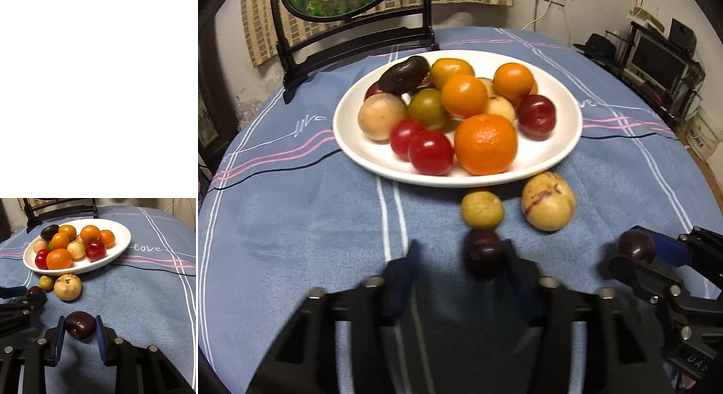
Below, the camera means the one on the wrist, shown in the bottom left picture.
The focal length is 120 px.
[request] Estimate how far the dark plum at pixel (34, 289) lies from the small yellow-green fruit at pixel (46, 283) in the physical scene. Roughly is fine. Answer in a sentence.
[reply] Measured in 3D, the distance from the small yellow-green fruit at pixel (46, 283) to the dark plum at pixel (34, 289) is 2 centimetres.
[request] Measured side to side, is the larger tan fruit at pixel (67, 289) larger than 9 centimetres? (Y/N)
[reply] N
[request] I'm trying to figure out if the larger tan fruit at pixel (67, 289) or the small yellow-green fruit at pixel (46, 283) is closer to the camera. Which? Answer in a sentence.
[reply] Comparing the larger tan fruit at pixel (67, 289) and the small yellow-green fruit at pixel (46, 283), the smaller distance from the camera belongs to the larger tan fruit.
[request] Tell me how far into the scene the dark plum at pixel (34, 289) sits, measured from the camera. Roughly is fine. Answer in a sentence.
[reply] The dark plum at pixel (34, 289) lies at roughly 17 centimetres from the camera.
